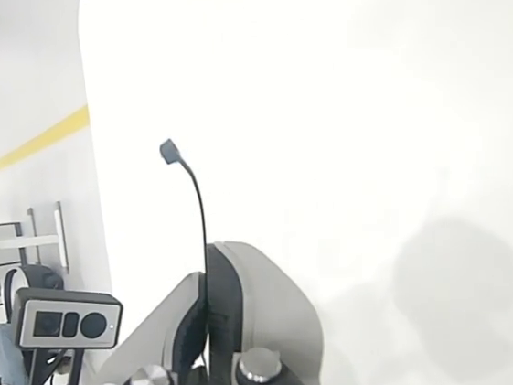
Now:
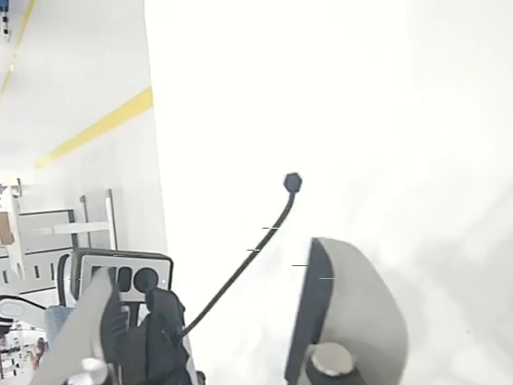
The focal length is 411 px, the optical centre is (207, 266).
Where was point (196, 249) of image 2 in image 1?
[135, 272]
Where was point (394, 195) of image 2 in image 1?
[309, 227]
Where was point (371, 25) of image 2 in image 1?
[282, 71]
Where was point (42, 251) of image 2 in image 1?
out of view
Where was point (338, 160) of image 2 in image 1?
[260, 192]
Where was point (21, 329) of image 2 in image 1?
out of view
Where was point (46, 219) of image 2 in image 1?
out of view
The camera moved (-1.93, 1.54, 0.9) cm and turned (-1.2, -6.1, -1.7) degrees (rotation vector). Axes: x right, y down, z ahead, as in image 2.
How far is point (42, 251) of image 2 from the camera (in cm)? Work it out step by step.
Match in image 1: out of view, so can't triangulate
Depth: about 351.5 cm
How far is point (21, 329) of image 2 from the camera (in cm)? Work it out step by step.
Match in image 1: out of view, so can't triangulate
Depth: about 316.3 cm
